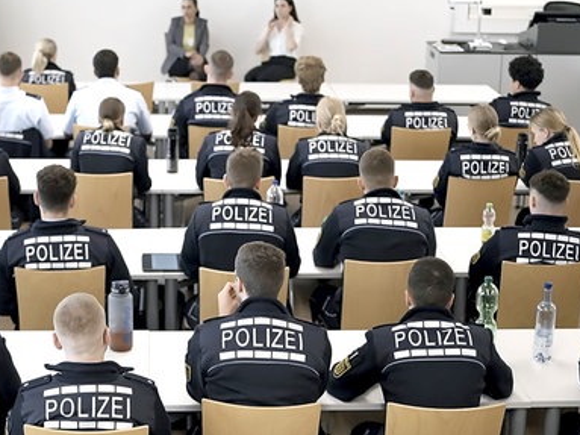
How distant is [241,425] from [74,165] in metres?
3.62

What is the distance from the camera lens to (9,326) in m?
6.99

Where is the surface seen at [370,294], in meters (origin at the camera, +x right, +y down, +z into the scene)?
(0.35, 0.33, 5.57)

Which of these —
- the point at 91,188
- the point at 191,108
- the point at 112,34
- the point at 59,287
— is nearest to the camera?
the point at 59,287

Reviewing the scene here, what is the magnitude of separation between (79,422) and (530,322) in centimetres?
250

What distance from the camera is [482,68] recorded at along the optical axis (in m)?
11.8

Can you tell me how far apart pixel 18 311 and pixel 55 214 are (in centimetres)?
44

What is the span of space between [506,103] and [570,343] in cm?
427

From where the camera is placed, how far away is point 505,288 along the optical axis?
5.62 metres

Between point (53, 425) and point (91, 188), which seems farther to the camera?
point (91, 188)

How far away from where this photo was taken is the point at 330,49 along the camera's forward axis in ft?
43.5

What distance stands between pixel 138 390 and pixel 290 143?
468 centimetres

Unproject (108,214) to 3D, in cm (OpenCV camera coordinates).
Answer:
(-97, -2, 683)

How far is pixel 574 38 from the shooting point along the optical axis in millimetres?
11665

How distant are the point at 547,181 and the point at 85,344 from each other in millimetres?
2445

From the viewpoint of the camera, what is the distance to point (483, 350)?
437 centimetres

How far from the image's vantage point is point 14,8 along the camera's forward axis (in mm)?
12801

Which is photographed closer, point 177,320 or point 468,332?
point 468,332

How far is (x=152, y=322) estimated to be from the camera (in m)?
5.92

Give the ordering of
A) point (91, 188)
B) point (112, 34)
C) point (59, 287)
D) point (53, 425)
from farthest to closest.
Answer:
point (112, 34) → point (91, 188) → point (59, 287) → point (53, 425)

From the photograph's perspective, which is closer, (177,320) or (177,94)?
(177,320)

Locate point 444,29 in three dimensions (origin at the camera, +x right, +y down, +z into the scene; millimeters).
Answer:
(1576, -1922, 13303)

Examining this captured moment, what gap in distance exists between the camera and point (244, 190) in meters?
5.93
